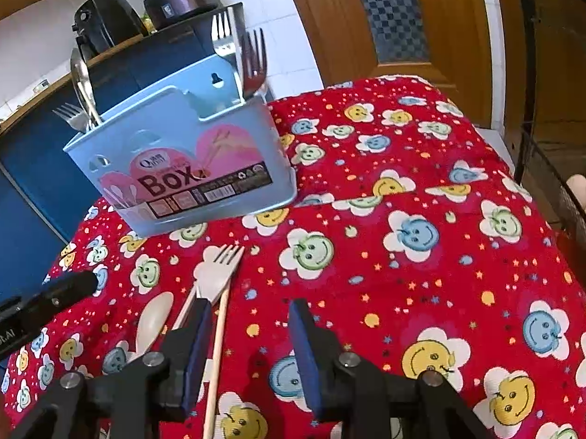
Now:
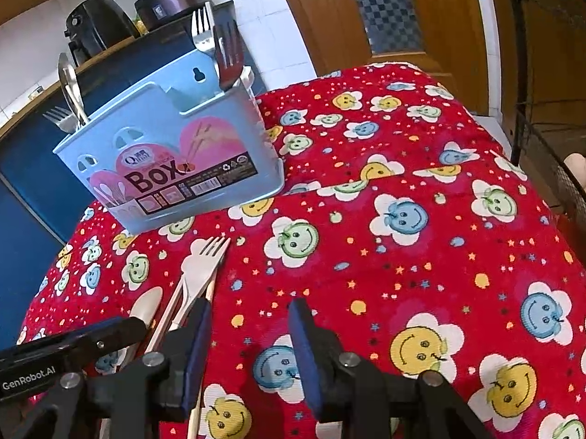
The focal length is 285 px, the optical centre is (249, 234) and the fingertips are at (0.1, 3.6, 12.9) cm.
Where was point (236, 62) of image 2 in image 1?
[260, 72]
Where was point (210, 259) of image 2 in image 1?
[224, 267]
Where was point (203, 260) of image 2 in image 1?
[217, 268]
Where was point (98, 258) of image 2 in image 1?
[104, 259]
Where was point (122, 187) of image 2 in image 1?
[134, 190]
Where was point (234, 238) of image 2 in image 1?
[248, 247]
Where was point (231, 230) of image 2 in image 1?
[245, 239]
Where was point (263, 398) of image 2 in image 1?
[279, 406]
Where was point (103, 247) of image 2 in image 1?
[109, 248]
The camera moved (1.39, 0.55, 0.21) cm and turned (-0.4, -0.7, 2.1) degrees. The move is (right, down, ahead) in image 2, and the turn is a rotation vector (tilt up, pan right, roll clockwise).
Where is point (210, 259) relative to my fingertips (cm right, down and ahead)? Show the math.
Match in image 1: (224, 267)
Lens distortion: small
With the camera's turn undone = (224, 267) rotated by (0.4, 0.7, -2.1) degrees = (229, 266)
Shift in x = 229 - 210 = 19 px
Pixels from centre = 229 - 249 = -20 px
Depth = (focal length * move right - pixels from centre * move ahead) / shift = (285 * 1.39 - (-20) * 0.21) / 19 = (396.15 - (-4.2)) / 19 = 400.35 / 19 = 21.1 cm
Right of the camera = (x - centre x) * depth / focal length = (210 - 249) * 21.1 / 285 = -2.9 cm
Down from the camera = (y - centre y) * depth / focal length = (259 - 234) * 21.1 / 285 = 1.9 cm
From the fingertips = (right, down, depth) - fingertips = (-2.9, 1.9, 21.1) - (0.1, 3.6, 12.9) = (-3.0, -1.7, 8.2) cm
Is that point where the fingertips would close? no
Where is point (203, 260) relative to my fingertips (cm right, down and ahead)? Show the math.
Match in image 1: (217, 268)
Lens distortion: small
With the camera's turn undone = (217, 268) rotated by (0.4, 0.7, -2.1) degrees = (222, 267)
Shift in x = 222 - 203 = 19 px
Pixels from centre = 222 - 249 = -27 px
Depth = (focal length * move right - pixels from centre * move ahead) / shift = (285 * 1.39 - (-27) * 0.21) / 19 = (396.15 - (-5.67)) / 19 = 401.82 / 19 = 21.1 cm
Right of the camera = (x - centre x) * depth / focal length = (203 - 249) * 21.1 / 285 = -3.4 cm
Down from the camera = (y - centre y) * depth / focal length = (260 - 234) * 21.1 / 285 = 1.9 cm
From the fingertips = (right, down, depth) - fingertips = (-3.4, 1.9, 21.1) - (0.1, 3.6, 12.9) = (-3.5, -1.7, 8.2) cm
Is that point where the fingertips would close? no
